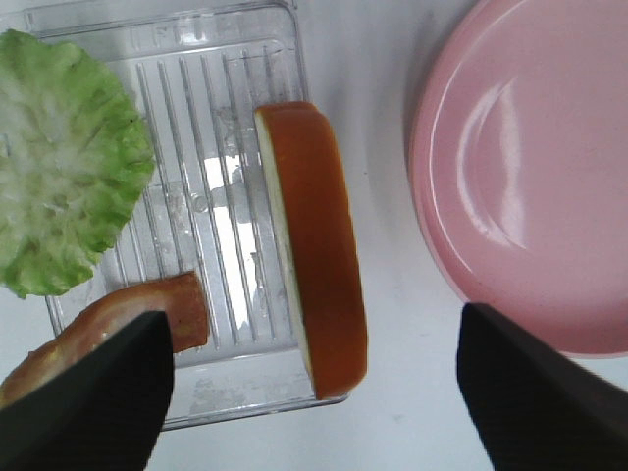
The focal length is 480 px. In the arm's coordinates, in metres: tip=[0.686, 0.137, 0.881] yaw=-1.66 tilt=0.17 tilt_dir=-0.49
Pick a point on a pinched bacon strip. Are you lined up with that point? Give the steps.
Pinched bacon strip: at (178, 296)
Going straight down, the gripper lands at: (307, 316)
Gap right in the image: about -0.061 m
Gap up in the image: about -0.047 m (measured parallel to the ground, though from here the point appears above the landing spot)
Image right, in the arm's axes = (cos(yaw), sin(yaw)) = (cos(-1.66), sin(-1.66)) = (-0.089, -0.996)
Image up, in the arm's axes = (-sin(yaw), cos(yaw)) = (0.996, -0.089)
Move = gap right * image right + gap up * image up = -0.061 * (-0.089, -0.996) + (-0.047) * (0.996, -0.089) = (-0.041, 0.065) m
New position = tip + move = (0.686, 0.137) + (-0.041, 0.065) = (0.645, 0.202) m
Length of the move = sqrt((-0.041)^2 + 0.065^2) = 0.077 m
Lined up (within 0.02 m)? 0.077 >= 0.02, so no
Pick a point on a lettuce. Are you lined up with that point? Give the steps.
Lettuce: at (77, 164)
Going straight down, the gripper lands at: (307, 316)
Gap right in the image: about -0.104 m
Gap up in the image: about 0.028 m
Image right, in the arm's axes = (cos(yaw), sin(yaw)) = (cos(-1.66), sin(-1.66)) = (-0.089, -0.996)
Image up, in the arm's axes = (-sin(yaw), cos(yaw)) = (0.996, -0.089)
Move = gap right * image right + gap up * image up = -0.104 * (-0.089, -0.996) + 0.028 * (0.996, -0.089) = (0.037, 0.101) m
New position = tip + move = (0.686, 0.137) + (0.037, 0.101) = (0.723, 0.238) m
Length of the move = sqrt(0.037^2 + 0.101^2) = 0.108 m
Lined up (within 0.02 m)? 0.108 >= 0.02, so no
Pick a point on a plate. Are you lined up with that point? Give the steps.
Plate: at (520, 144)
Going straight down, the gripper lands at: (307, 316)
Gap right in the image: about 0.125 m
Gap up in the image: about 0.040 m
Image right, in the arm's axes = (cos(yaw), sin(yaw)) = (cos(-1.66), sin(-1.66)) = (-0.089, -0.996)
Image up, in the arm's axes = (-sin(yaw), cos(yaw)) = (0.996, -0.089)
Move = gap right * image right + gap up * image up = 0.125 * (-0.089, -0.996) + 0.040 * (0.996, -0.089) = (0.029, -0.128) m
New position = tip + move = (0.686, 0.137) + (0.029, -0.128) = (0.715, 0.009) m
Length of the move = sqrt(0.029^2 + (-0.128)^2) = 0.131 m
Lined up (within 0.02 m)? 0.131 >= 0.02, so no
